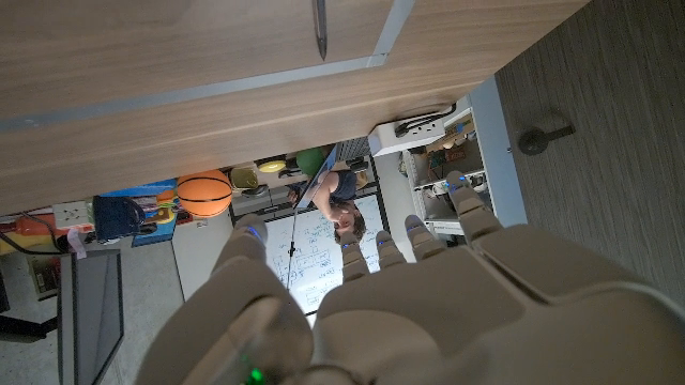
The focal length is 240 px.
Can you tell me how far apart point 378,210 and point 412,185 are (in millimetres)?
418

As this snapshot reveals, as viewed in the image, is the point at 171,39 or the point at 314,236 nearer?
the point at 171,39

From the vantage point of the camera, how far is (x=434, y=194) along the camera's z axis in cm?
209.2

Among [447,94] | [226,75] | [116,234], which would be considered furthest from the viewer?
[116,234]

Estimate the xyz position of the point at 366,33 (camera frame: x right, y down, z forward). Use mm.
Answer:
(19, -132, 199)

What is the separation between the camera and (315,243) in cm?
200.3

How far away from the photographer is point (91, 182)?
372mm

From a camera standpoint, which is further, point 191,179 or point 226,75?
point 191,179

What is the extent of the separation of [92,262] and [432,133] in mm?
1054

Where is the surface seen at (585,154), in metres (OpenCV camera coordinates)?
(0.826, -0.156, 0.808)

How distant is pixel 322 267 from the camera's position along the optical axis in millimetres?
2011

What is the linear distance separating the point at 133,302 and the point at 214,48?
6.300 ft

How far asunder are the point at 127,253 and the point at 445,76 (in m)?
2.009

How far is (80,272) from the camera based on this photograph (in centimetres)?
63.8

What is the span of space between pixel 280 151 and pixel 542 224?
1086 mm

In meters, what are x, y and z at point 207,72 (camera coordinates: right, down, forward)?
(-0.113, -0.100, 0.196)

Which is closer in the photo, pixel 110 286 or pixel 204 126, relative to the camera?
pixel 204 126

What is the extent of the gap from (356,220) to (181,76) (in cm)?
131.3

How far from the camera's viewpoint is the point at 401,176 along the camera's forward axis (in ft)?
7.779

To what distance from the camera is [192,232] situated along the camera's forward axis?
205.6 centimetres

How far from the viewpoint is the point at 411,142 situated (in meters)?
0.465

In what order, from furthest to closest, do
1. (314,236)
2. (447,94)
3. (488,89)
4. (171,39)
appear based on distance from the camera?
1. (314,236)
2. (488,89)
3. (447,94)
4. (171,39)

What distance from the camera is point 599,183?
801mm
